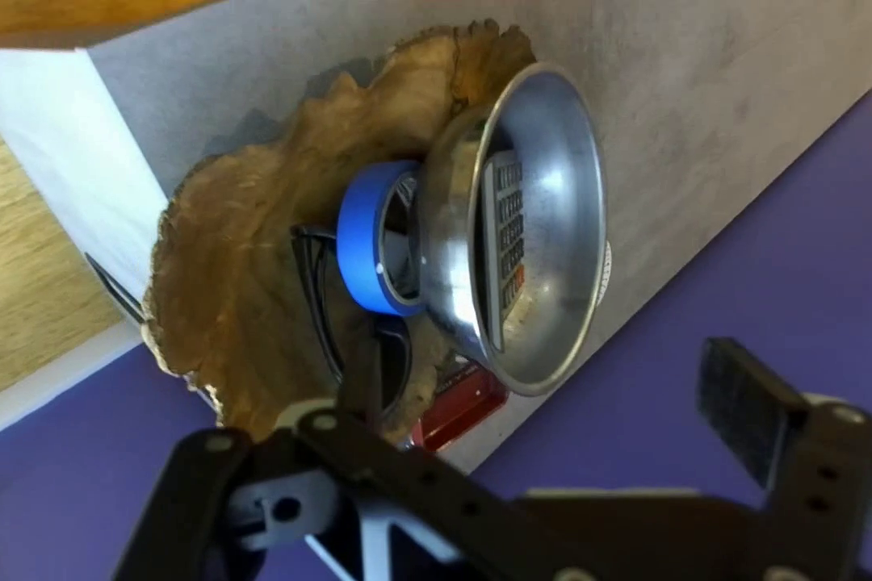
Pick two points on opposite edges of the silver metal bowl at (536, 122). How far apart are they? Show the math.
True size: about 15.9 cm
Edge pixels: (509, 84), (509, 388)
Size in the image = 388 - 84 = 304 px
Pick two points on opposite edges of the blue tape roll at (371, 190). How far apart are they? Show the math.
True size: about 8.7 cm
Edge pixels: (377, 164), (380, 312)
Size in the image = sqrt((380 - 377)^2 + (312 - 164)^2) = 148 px
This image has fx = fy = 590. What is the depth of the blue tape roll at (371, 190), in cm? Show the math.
Distance = focal length * true size / size in the image = 590 * 8.7 / 148 = 34.7 cm
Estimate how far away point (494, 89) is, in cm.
37.6
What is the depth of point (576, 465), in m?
0.614
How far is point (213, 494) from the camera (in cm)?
9.4
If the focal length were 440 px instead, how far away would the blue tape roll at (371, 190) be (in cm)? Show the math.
Distance = focal length * true size / size in the image = 440 * 8.7 / 148 = 25.9 cm
